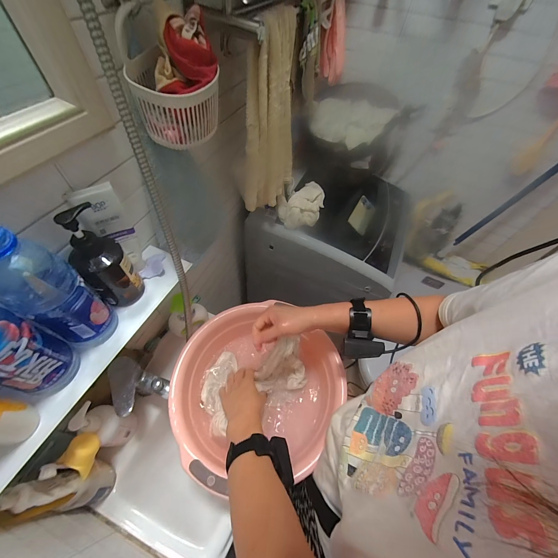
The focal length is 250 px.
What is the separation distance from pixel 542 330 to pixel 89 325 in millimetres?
503

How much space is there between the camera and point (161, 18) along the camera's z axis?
298mm

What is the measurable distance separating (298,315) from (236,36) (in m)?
0.466

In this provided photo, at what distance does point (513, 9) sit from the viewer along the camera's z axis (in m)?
0.588

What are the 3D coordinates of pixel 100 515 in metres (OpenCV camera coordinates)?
(-0.327, 0.435, 0.458)

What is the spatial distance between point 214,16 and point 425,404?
60.3 centimetres

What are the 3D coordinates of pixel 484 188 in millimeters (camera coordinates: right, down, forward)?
(725, -321, 881)

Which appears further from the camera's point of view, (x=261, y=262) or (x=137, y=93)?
(x=261, y=262)

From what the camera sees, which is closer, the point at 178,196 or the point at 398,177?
the point at 178,196

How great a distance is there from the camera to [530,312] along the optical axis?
8.89 inches

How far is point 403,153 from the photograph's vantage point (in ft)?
2.961

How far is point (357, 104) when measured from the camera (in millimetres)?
745

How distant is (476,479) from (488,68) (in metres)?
0.970

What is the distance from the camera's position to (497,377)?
0.217m

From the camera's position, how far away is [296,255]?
2.660 feet

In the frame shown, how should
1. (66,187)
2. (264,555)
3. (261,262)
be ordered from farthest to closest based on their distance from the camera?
(261,262) → (66,187) → (264,555)

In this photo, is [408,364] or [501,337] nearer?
[501,337]

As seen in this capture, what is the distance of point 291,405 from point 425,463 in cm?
36.1

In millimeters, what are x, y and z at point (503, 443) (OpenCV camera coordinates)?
(163, 119, 181)

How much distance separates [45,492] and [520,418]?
58.9 cm

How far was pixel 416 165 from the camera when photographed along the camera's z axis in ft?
3.010

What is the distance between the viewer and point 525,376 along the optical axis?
7.69 inches

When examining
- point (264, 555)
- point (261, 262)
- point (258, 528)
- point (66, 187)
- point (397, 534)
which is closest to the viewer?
point (397, 534)
